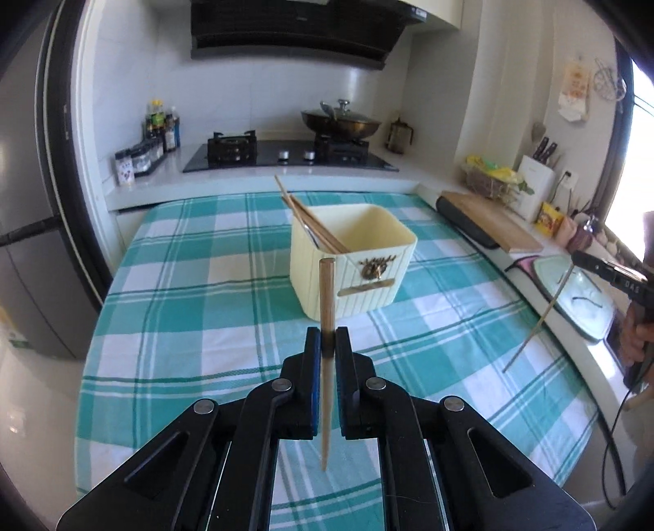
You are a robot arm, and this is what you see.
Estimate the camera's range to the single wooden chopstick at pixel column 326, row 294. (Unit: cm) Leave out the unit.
11.4

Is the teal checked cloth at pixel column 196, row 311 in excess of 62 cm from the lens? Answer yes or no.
no

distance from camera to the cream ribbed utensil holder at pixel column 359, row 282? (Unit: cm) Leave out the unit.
34.0

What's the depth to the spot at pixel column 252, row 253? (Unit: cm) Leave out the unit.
47.6

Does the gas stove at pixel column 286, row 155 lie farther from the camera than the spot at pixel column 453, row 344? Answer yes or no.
yes

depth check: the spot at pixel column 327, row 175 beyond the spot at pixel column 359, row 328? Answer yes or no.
yes

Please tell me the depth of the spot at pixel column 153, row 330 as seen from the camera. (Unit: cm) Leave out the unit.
30.6

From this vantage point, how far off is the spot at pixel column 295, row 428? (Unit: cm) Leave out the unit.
6.2

